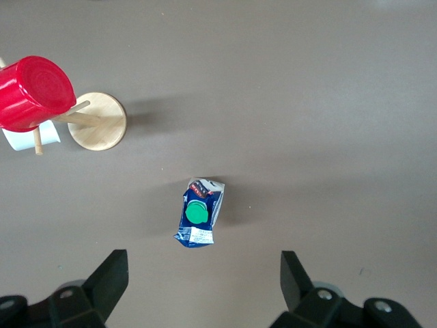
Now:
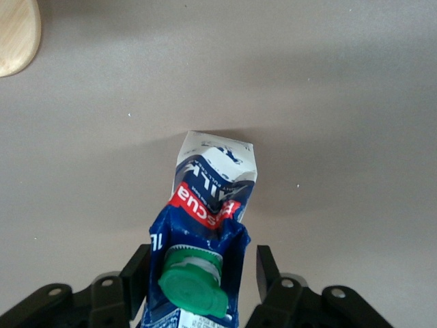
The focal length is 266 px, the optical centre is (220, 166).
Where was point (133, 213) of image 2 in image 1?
[158, 225]
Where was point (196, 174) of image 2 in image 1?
[197, 184]
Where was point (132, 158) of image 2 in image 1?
[161, 191]
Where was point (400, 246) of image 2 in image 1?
[313, 245]
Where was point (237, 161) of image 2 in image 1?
[214, 186]
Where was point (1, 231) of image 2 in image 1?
[77, 237]
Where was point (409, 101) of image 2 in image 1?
[299, 162]
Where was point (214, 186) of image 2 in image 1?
[204, 190]
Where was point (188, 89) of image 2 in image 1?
[192, 156]
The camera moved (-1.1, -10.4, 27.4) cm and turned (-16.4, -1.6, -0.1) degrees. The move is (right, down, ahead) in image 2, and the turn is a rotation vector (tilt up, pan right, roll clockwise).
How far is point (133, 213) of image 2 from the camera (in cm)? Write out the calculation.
In image 1: (158, 225)
Lens distortion: small
Without the rotation = (158, 225) rotated by (16.4, 1.6, 0.1) degrees = (167, 148)
Parallax in y = 148 - 213 = -65 px
Pixels from centre = 148 - 166 = -18 px
Depth = (focal length × move down - pixels from centre × move ahead) / parallax = (266 × (-10.4) - (-18) × 27.4) / (-65) = (-2766.4 - (-493.2)) / (-65) = -2273.2 / (-65) = 35.0 cm
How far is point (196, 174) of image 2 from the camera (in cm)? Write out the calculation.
In image 1: (197, 184)
Lens distortion: small
Without the rotation = (197, 184) rotated by (16.4, 1.6, 0.1) degrees = (204, 107)
Parallax in y = 107 - 174 = -67 px
Pixels from centre = 107 - 166 = -59 px
Depth = (focal length × move down - pixels from centre × move ahead) / parallax = (266 × (-10.4) - (-59) × 27.4) / (-67) = (-2766.4 - (-1616.6)) / (-67) = -1149.8 / (-67) = 17.2 cm
